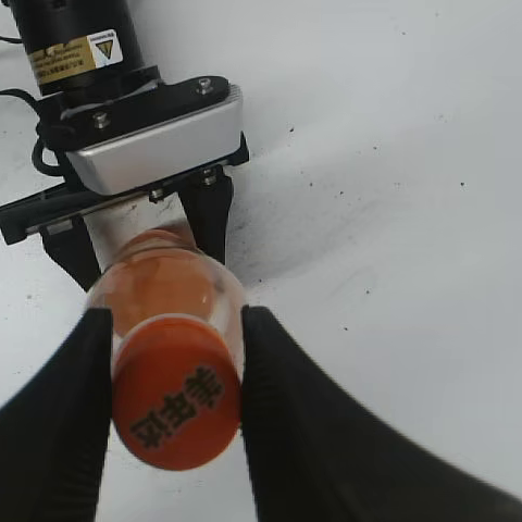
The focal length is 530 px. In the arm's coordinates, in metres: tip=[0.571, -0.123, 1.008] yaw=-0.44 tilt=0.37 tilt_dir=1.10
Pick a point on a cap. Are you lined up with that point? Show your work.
Cap: pixel (178, 405)
Where the gripper would land: (179, 353)
Error right in the picture ≈ 0.000 m
Error up in the picture ≈ -0.007 m
Picture right, in the arm's axes = (cos(yaw), sin(yaw)) = (cos(-0.44), sin(-0.44)) = (0.905, -0.426)
Picture up, in the arm's axes = (-sin(yaw), cos(yaw)) = (0.426, 0.905)
Move = error right * picture right + error up * picture up = 0.000 * (0.905, -0.426) + (-0.007) * (0.426, 0.905) = (-0.003, -0.006) m
New position = tip + move = (0.571, -0.123) + (-0.003, -0.006) = (0.568, -0.129) m
Distance to move = sqrt((-0.003)^2 + (-0.006)^2) = 0.007 m
Lined up (within 0.02 m)? 0.007 < 0.02, so yes
